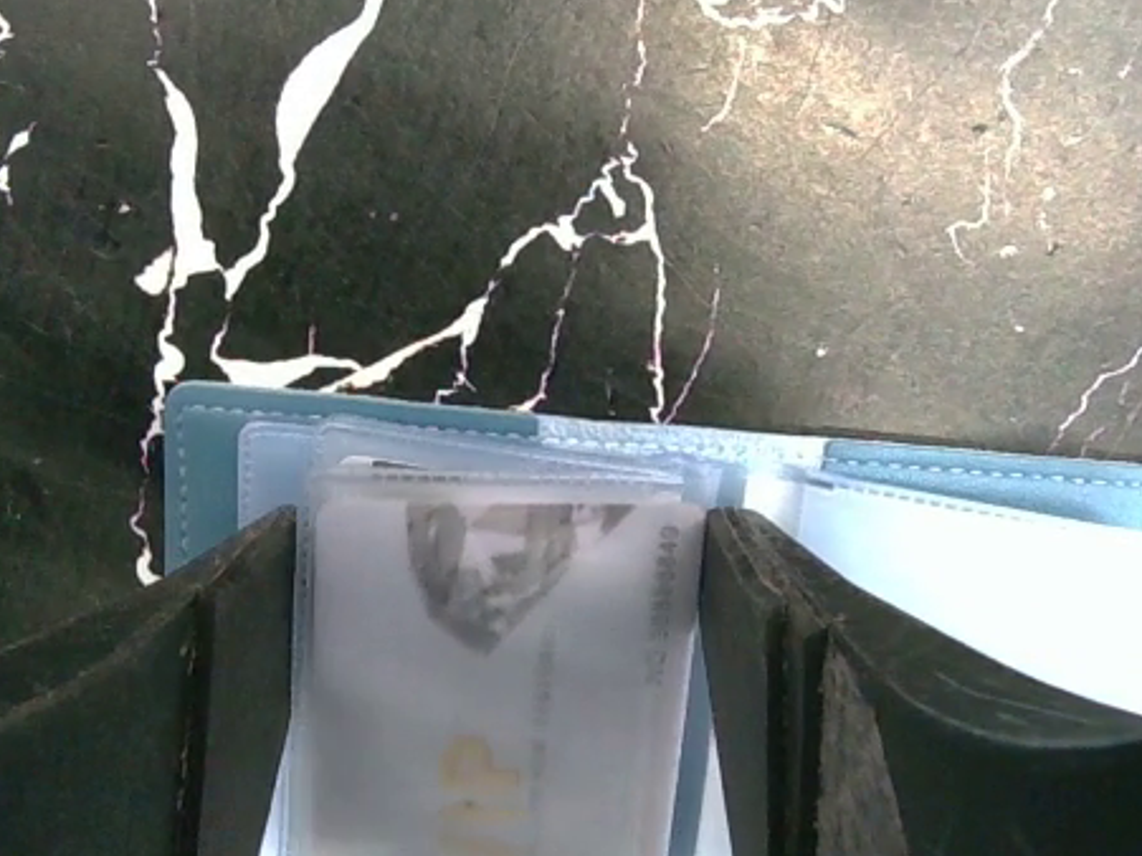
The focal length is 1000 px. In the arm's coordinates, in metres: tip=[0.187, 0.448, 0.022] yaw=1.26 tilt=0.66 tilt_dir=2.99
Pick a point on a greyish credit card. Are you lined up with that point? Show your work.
Greyish credit card: pixel (495, 664)
Where the gripper would land if lowered vertically: (507, 527)
Error right in the picture ~ -0.001 m
Error up in the picture ~ -0.017 m
Picture right, in the arm's axes = (cos(yaw), sin(yaw)) = (cos(1.26), sin(1.26)) = (0.306, 0.952)
Picture up, in the arm's axes = (-sin(yaw), cos(yaw)) = (-0.952, 0.306)
Move = error right * picture right + error up * picture up = -0.001 * (0.306, 0.952) + (-0.017) * (-0.952, 0.306) = (0.016, -0.006) m
Target = tip + move = (0.187, 0.448) + (0.016, -0.006) = (0.203, 0.442) m
Length of the move = sqrt(0.016**2 + (-0.006)**2) = 0.017 m
Lined up (within 0.02 m)? 0.017 < 0.02, so yes
